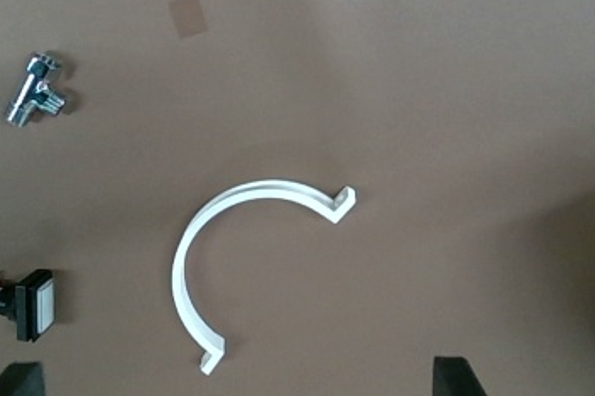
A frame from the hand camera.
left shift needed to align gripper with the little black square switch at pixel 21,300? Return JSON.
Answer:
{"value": true}
